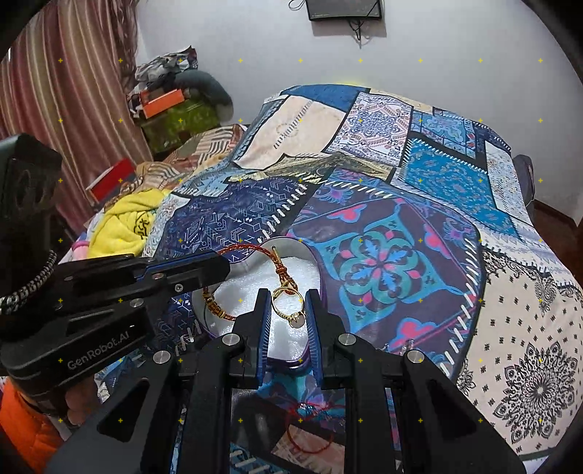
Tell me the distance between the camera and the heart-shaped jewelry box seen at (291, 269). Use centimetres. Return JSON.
{"answer_cm": 17.1}

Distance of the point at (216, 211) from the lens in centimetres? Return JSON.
{"answer_cm": 25.2}

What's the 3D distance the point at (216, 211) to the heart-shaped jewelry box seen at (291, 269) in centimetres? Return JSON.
{"answer_cm": 12.9}

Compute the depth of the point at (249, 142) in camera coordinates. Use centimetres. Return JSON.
{"answer_cm": 48.4}

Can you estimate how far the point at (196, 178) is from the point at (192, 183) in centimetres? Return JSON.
{"answer_cm": 1.3}

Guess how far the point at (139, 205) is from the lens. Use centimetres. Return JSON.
{"answer_cm": 42.1}

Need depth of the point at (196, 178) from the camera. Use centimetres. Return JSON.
{"answer_cm": 38.6}

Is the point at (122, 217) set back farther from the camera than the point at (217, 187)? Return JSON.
{"answer": true}

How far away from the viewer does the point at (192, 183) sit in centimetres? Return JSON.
{"answer_cm": 38.0}

